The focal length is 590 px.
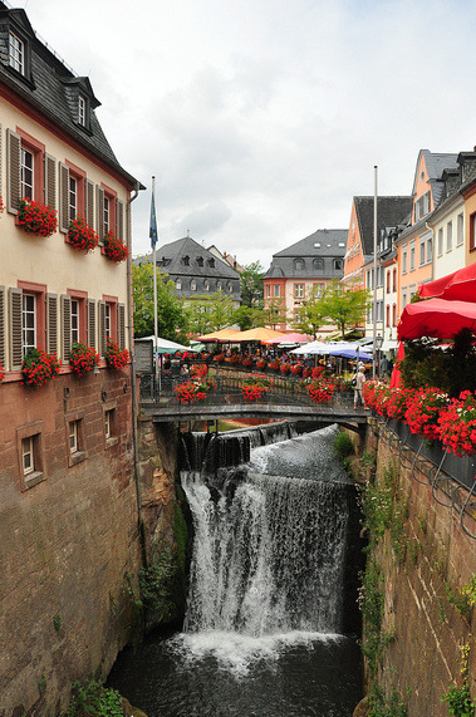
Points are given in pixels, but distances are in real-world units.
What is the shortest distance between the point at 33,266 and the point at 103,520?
6.68m

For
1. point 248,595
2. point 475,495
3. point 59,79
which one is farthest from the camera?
point 248,595

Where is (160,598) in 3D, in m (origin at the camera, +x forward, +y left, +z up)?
(17.15, 2.26, -6.97)

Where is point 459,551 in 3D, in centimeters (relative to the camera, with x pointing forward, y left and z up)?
(730, -274, -240)

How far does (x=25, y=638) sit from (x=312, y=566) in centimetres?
941

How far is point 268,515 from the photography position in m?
18.7

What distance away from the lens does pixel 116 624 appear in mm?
15212

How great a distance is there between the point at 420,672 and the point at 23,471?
7.61 metres

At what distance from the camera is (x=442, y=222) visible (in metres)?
27.5

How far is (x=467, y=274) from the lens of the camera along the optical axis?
6464 mm

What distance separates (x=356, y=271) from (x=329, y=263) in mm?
22457

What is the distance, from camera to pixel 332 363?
32645 mm

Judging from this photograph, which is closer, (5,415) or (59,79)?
(5,415)

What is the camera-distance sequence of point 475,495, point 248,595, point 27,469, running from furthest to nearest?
point 248,595, point 27,469, point 475,495

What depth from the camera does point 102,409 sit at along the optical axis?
15155 mm

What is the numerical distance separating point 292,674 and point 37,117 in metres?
14.3

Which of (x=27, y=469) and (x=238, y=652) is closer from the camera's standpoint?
(x=27, y=469)

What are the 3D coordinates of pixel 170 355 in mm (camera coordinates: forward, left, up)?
(36641, 4175, 148)

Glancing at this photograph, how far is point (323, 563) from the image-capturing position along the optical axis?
58.3ft

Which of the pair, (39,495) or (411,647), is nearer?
(411,647)

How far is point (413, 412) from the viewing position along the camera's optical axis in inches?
330

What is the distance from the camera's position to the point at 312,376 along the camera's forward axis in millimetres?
20611

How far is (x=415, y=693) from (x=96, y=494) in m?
8.55
